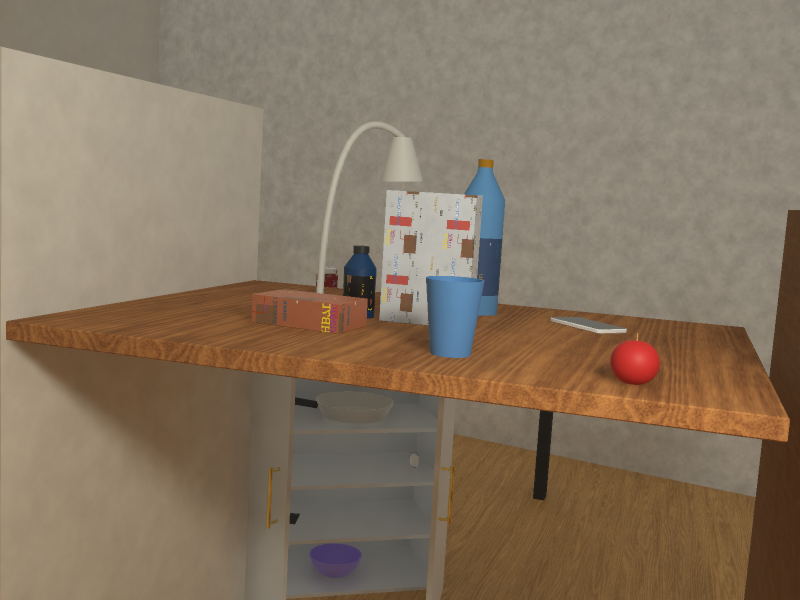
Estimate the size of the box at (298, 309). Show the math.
Physical size ≈ 19.6 cm
Opposite edges: (252, 304), (366, 317)
Size in the image = √((366 - 252)² + (317 - 304)²) = 115 px
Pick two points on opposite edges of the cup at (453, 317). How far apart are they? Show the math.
Physical size ≈ 7.2 cm
Opposite edges: (428, 317), (477, 317)
Size in the image = 477 - 428 = 49 px
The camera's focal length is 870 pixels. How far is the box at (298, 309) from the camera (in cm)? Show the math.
Distance = focal length · physical size / size in the image = 870 · 19.6 / 115 = 148.3 cm
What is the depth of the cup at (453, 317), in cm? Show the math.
Distance = focal length · physical size / size in the image = 870 · 7.2 / 49 = 127.8 cm
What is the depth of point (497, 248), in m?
1.744
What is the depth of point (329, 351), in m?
1.268
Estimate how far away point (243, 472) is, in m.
2.189
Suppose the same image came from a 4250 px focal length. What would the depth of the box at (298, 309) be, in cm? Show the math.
Distance = focal length · physical size / size in the image = 4250 · 19.6 / 115 = 724.3 cm
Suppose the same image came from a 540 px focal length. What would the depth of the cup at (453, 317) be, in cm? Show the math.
Distance = focal length · physical size / size in the image = 540 · 7.2 / 49 = 79.3 cm
